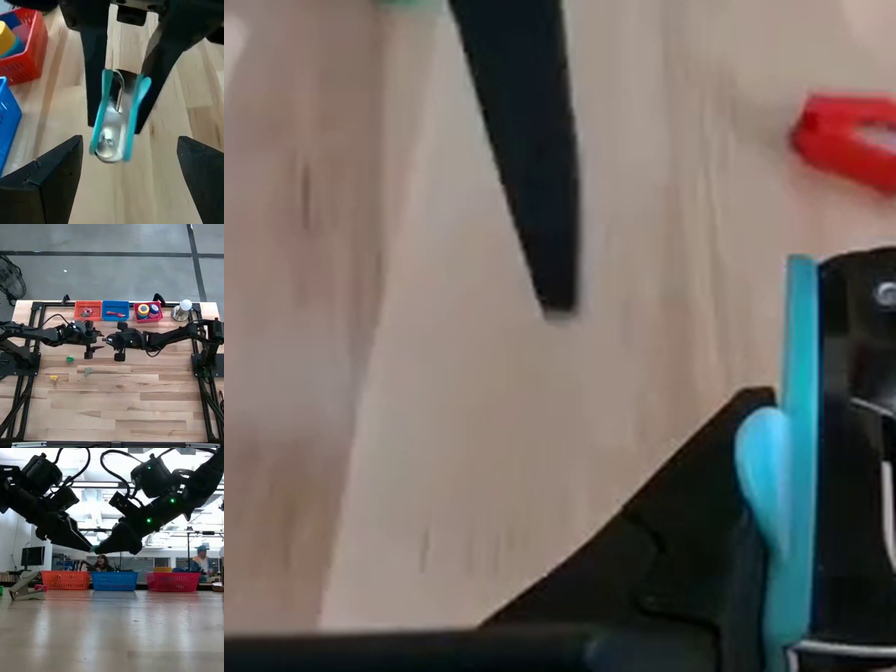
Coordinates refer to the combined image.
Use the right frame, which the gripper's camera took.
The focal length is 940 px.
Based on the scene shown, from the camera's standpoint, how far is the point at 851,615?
0.255 feet

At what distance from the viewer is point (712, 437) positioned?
91mm

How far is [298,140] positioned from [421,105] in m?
0.03

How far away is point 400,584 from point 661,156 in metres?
0.13

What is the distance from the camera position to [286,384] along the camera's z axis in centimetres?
20.6

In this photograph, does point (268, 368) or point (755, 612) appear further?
point (268, 368)

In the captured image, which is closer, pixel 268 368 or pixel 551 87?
pixel 551 87

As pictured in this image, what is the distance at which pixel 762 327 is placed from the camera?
236 mm

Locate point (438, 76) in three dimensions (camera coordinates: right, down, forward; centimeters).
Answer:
(-3.1, -7.0, 26.1)

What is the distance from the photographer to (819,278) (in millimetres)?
109

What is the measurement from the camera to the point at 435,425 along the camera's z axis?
0.678 feet

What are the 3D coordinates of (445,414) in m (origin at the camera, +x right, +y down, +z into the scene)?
(-0.022, 0.016, 0.209)

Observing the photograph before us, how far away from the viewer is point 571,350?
0.22 m

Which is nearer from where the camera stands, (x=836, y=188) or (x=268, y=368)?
(x=268, y=368)

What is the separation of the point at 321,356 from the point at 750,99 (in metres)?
0.15

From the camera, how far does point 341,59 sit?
0.26 meters

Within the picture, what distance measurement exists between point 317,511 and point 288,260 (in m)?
0.06
